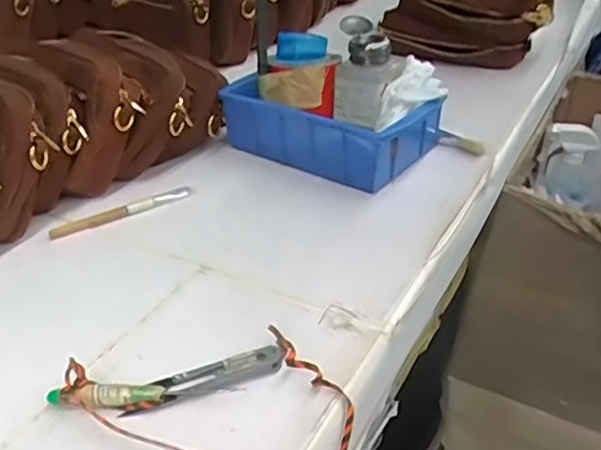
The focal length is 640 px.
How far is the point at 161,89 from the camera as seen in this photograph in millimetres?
601

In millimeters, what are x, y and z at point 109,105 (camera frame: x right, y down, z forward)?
(-171, -107, 568)

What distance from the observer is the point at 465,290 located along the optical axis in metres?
0.796

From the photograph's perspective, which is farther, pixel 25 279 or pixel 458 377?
pixel 458 377

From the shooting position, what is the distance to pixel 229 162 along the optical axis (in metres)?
0.662

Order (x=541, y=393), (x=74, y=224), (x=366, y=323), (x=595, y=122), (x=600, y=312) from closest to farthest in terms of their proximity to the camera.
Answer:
(x=366, y=323)
(x=74, y=224)
(x=600, y=312)
(x=541, y=393)
(x=595, y=122)

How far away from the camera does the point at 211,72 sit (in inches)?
26.55

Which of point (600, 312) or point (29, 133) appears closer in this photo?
point (29, 133)

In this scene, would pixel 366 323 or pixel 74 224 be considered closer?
pixel 366 323

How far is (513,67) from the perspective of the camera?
0.945 meters

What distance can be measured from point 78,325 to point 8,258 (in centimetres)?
12.2

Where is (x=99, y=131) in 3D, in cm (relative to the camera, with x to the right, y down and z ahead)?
(-17.9, -8.3, 56.7)

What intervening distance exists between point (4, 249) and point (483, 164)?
1.442 feet

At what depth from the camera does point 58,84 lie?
0.559 meters

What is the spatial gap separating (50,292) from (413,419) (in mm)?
584

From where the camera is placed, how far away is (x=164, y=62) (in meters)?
0.638

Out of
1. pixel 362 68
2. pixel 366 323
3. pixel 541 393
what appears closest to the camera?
pixel 366 323

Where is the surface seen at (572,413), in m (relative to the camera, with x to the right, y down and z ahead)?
(0.345, 0.239, 0.808)

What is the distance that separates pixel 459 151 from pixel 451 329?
0.292m

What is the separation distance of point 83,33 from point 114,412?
0.505 m

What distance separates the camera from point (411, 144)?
24.02 inches

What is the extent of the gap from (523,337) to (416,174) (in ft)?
1.024

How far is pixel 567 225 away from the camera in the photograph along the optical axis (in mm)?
672
